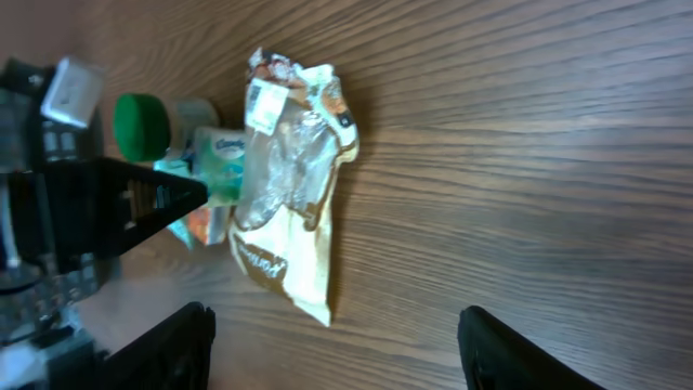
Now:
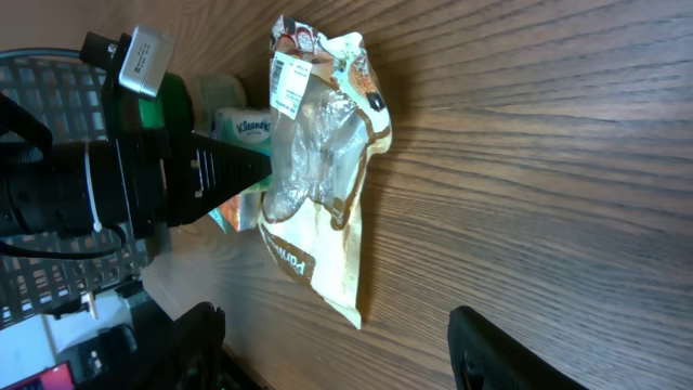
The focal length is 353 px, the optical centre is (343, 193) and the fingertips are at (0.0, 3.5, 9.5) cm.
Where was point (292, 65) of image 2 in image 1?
[269, 90]
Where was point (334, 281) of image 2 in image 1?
[306, 279]
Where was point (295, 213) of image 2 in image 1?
[269, 220]
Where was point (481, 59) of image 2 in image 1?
[428, 88]
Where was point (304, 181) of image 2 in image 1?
[279, 190]
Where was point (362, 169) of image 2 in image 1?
[332, 176]
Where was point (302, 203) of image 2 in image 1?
[277, 210]
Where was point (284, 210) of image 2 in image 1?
[259, 218]
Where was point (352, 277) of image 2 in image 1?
[322, 275]
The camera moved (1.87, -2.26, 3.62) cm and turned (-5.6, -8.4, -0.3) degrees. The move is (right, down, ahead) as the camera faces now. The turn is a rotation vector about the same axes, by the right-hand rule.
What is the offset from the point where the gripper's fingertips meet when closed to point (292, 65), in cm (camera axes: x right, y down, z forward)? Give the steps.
In image 1: (269, 90)
Lens distortion: small
Corrected for the turn = (269, 90) rotated by (5.6, 8.4, 0.3) degrees = (321, 54)
Disparity in x = 321 − 292 = 29 px
Pixels from centre = 321 − 343 = -22 px
Depth = (focal length × move right − pixels from centre × move ahead) / disparity = (353 × 1.87 − (-22) × 3.62) / 29 = (660.11 − (-79.64)) / 29 = 739.75 / 29 = 25.5 cm
Right of the camera = (x − centre x) × depth / focal length = (292 − 343) × 25.5 / 353 = -3.7 cm
Down from the camera = (y − centre y) × depth / focal length = (65 − 193) × 25.5 / 353 = -9.2 cm
From the fingertips = (right, down, depth) − fingertips = (-3.7, -9.2, 25.5) − (0.0, 3.5, 9.5) = (-3.7, -12.7, 16.0) cm
Between the fingers? no
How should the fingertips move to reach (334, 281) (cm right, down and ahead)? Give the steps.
In image 1: (306, 279)
Lens distortion: small
Corrected for the turn = (306, 279) rotated by (5.6, 8.4, 0.3) degrees = (358, 243)
Disparity in y = 243 − 281 = -38 px
Pixels from centre = 243 − 193 = 50 px
Depth = (focal length × move down − pixels from centre × move ahead) / disparity = (353 × (-2.26) − 50 × 3.62) / (-38) = (-797.78 − 181) / (-38) = -978.78 / (-38) = 25.8 cm
Right of the camera = (x − centre x) × depth / focal length = (334 − 343) × 25.8 / 353 = -0.7 cm
Down from the camera = (y − centre y) × depth / focal length = (281 − 193) × 25.8 / 353 = 6.4 cm
From the fingertips = (right, down, depth) − fingertips = (-0.7, 6.4, 25.8) − (0.0, 3.5, 9.5) = (-0.7, 2.9, 16.3) cm
Between the fingers? no
